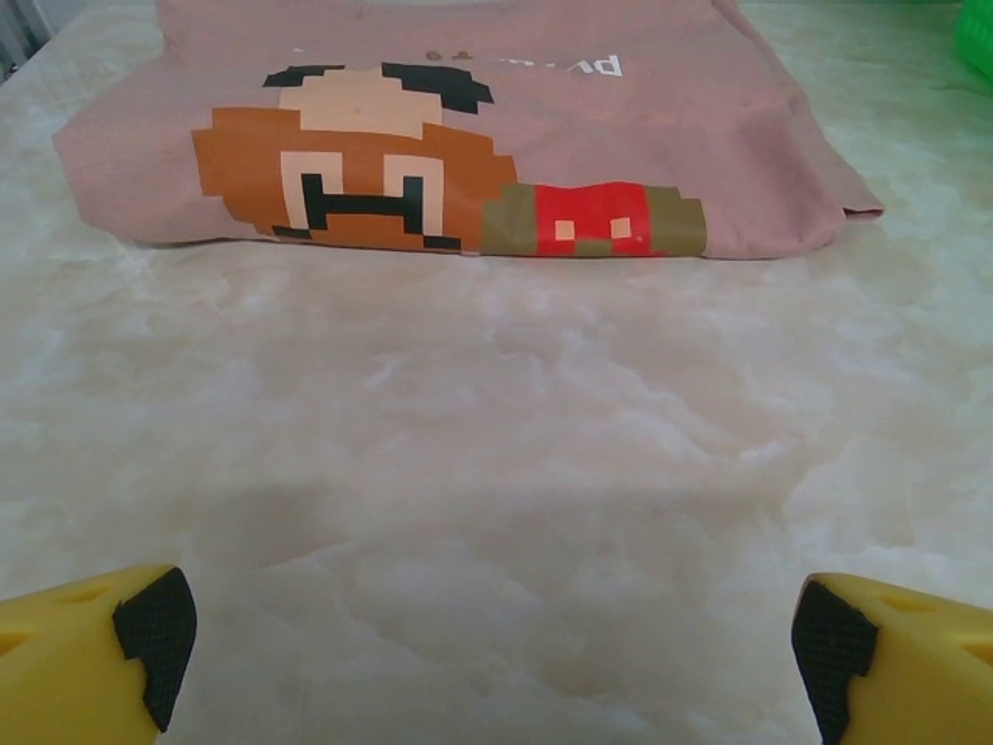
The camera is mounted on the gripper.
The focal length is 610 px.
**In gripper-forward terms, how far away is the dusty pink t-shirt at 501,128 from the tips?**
18.0 centimetres.

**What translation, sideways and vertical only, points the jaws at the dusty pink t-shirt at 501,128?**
0.4 centimetres to the right, then 5.6 centimetres up.

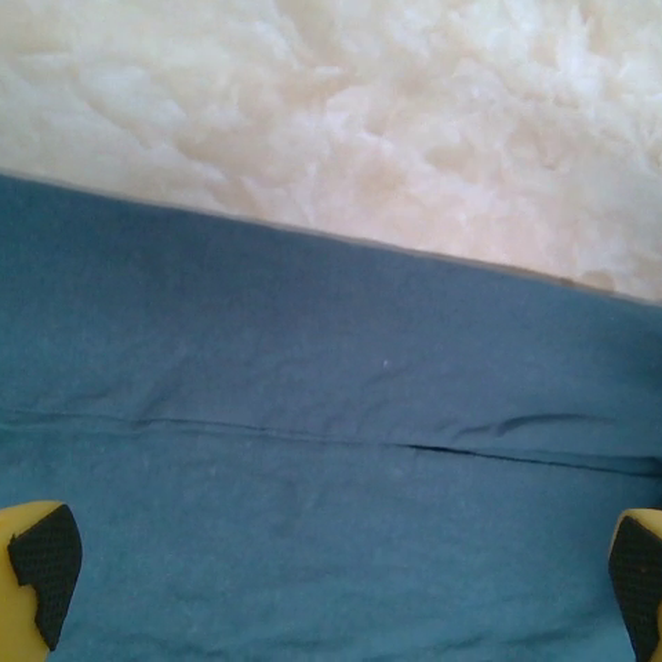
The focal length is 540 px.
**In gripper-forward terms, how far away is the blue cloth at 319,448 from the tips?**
13.2 centimetres.

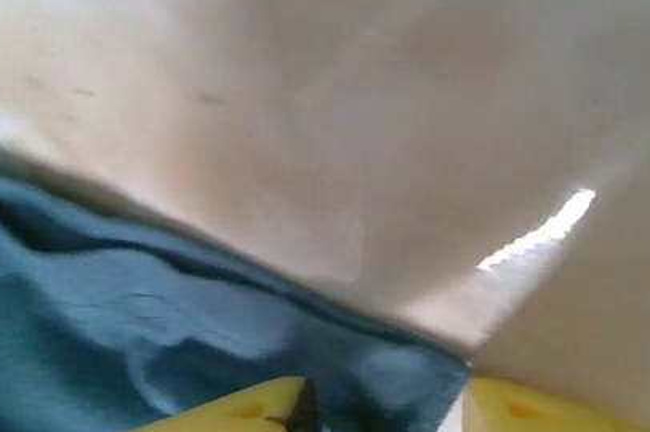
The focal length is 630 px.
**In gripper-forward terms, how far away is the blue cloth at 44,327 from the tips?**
2.5 centimetres.

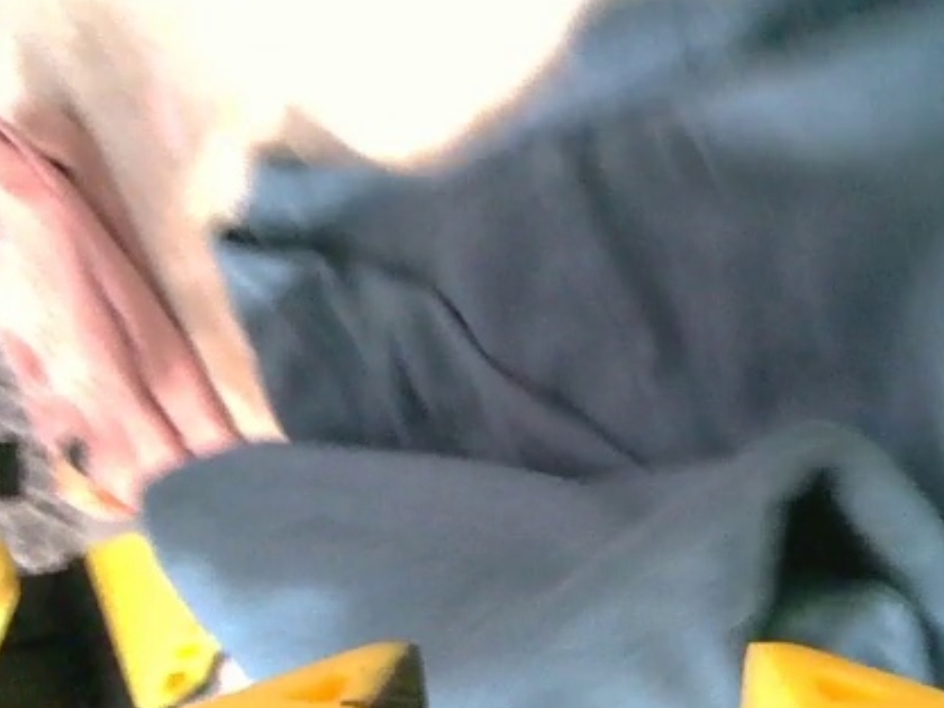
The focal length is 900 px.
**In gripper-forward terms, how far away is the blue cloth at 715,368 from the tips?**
7.6 centimetres.

